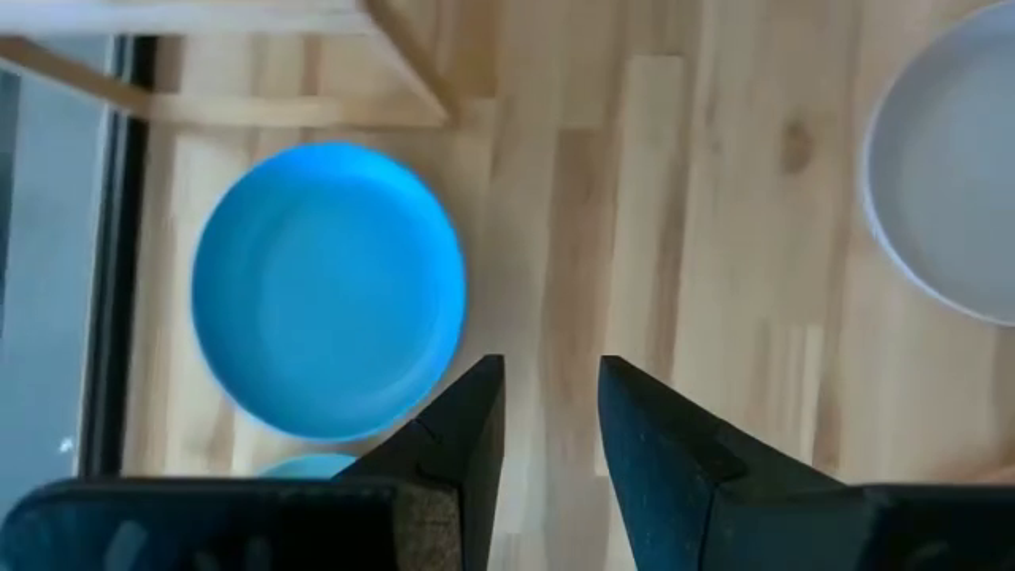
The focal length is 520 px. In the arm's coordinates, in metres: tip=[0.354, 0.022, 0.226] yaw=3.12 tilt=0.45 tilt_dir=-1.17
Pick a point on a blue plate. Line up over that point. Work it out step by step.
Blue plate: at (329, 292)
Where the gripper would land: (596, 339)
Error right in the image ≈ -0.190 m
Error up in the image ≈ 0.033 m
Image right, in the arm's axes = (cos(yaw), sin(yaw)) = (cos(3.12), sin(3.12)) = (-1.000, 0.022)
Image up, in the arm's axes = (-sin(yaw), cos(yaw)) = (-0.022, -1.000)
Move = error right × image right + error up × image up = -0.190 × (-1.000, 0.022) + 0.033 × (-0.022, -1.000) = (0.189, -0.037) m
Target = tip + move = (0.354, 0.022) + (0.189, -0.037) = (0.543, -0.015) m
Length of the move = √(0.189² + (-0.037)²) = 0.193 m
Lined up to begin with (within 0.02 m)? 0.193 ≥ 0.02, so no
